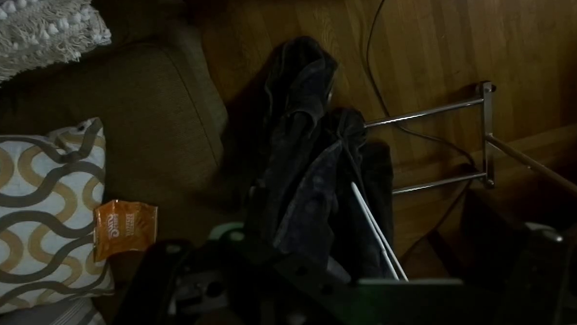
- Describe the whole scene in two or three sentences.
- A dimly lit view shows a brown couch on the left with a patterned pillow, a small orange packet and a textured white fabric on it. Dark, bunched-up fabric fills the middle, with a thin white object across it and dark gripper parts along the bottom edge. On the right, a metal frame and a dark cable can be seen against a wooden floor.
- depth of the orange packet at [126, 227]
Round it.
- It's 85 centimeters away.
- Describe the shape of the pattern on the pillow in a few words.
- Wavy, interlocking curved bands.
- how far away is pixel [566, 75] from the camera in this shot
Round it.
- 117 centimeters, roughly.
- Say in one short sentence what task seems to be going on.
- The gripper seems to be handling a dark garment that lies between the couch and a metal frame.
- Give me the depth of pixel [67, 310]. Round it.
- Around 88 centimeters.
